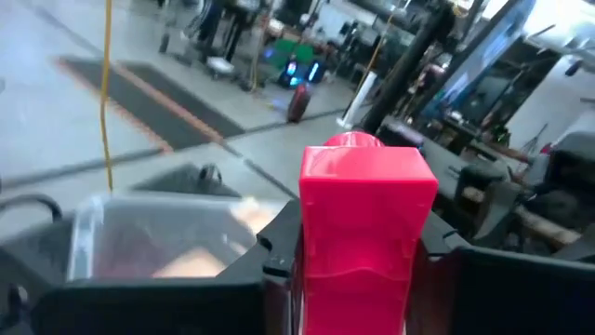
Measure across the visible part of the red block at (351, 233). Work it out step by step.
True size ≈ 3.2 cm
Edge pixels: (302, 233), (420, 233)
Size in the image = 420 - 302 = 118 px
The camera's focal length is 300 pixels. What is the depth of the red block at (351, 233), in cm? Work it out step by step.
Depth = focal length × true size / size in the image = 300 × 3.2 / 118 = 8.1 cm
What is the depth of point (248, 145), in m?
2.714
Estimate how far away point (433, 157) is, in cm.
99.0
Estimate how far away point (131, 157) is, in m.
1.895
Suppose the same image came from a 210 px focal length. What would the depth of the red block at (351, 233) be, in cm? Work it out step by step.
Depth = focal length × true size / size in the image = 210 × 3.2 / 118 = 5.7 cm
